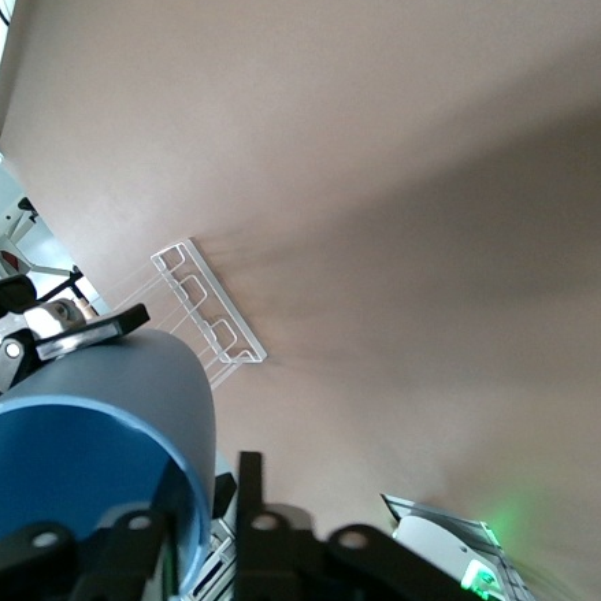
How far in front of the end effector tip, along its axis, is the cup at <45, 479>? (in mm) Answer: 36 mm
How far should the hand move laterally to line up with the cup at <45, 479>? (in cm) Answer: 7 cm to the left
